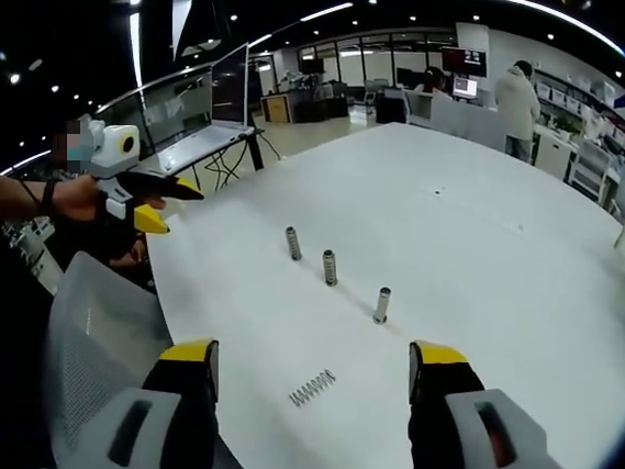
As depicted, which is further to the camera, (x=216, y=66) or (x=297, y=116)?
(x=297, y=116)

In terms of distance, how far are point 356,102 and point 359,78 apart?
0.769 metres

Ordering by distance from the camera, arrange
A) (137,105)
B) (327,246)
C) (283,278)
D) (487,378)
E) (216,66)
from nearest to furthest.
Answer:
(487,378)
(283,278)
(327,246)
(216,66)
(137,105)

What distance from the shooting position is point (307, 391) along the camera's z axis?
20.8cm

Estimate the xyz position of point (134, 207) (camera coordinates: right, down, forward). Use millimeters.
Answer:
(-206, -34, 211)

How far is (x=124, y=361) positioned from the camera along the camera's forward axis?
0.202 m

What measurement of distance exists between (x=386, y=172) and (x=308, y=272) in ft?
1.257

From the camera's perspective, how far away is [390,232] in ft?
1.293

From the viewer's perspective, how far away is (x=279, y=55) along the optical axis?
4.792 metres

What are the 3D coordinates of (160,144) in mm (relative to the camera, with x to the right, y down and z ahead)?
(-3817, -2334, 4672)

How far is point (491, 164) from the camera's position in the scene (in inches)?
23.72

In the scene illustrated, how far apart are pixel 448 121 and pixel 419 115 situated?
1115 millimetres

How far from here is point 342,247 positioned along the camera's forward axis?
380 mm

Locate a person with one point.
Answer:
[517, 101]

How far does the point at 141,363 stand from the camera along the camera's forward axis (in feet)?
0.743

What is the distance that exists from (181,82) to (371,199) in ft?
20.948

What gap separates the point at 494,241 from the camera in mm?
337

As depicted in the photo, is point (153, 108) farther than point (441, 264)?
Yes
